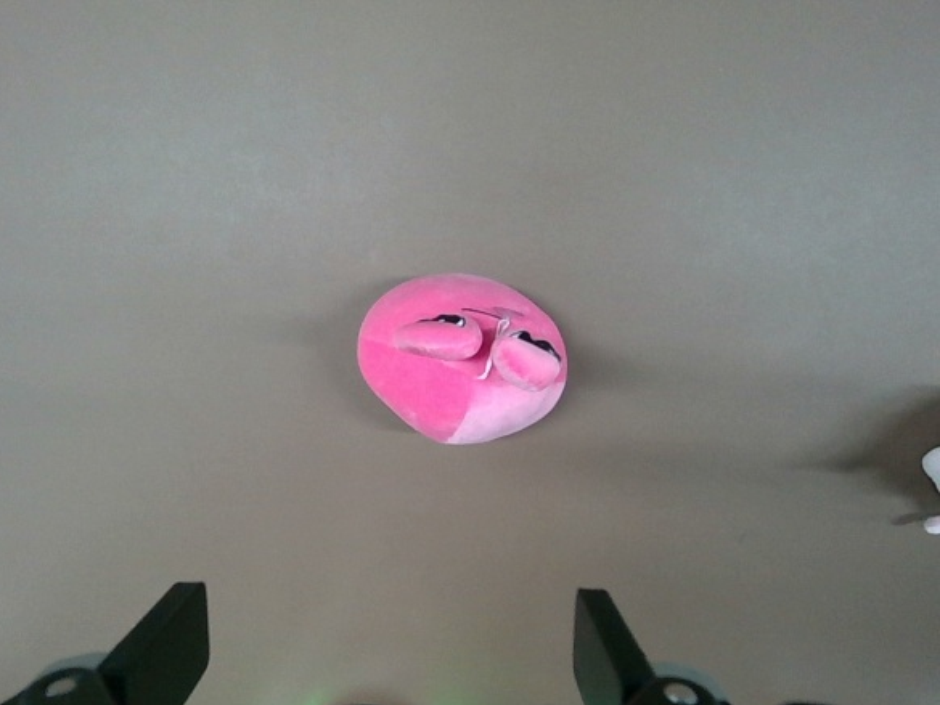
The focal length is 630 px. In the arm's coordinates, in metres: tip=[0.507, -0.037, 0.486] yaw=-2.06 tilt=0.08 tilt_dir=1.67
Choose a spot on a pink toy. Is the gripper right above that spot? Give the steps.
Pink toy: pixel (460, 352)
Where the gripper would land: (447, 410)
Offset right in the image ≈ 0.012 m
Offset up in the image ≈ 0.052 m
Image right, in the arm's axes = (cos(yaw), sin(yaw)) = (cos(-2.06), sin(-2.06)) = (-0.470, -0.883)
Image up, in the arm's axes = (-sin(yaw), cos(yaw)) = (0.883, -0.470)
Move = offset right × image right + offset up × image up = 0.012 × (-0.470, -0.883) + 0.052 × (0.883, -0.470) = (0.040, -0.035) m
Target = tip + move = (0.507, -0.037) + (0.040, -0.035) = (0.547, -0.072) m
Distance to move = √(0.040² + (-0.035)²) = 0.053 m
Lined up (within 0.02 m)? 0.053 ≥ 0.02, so no
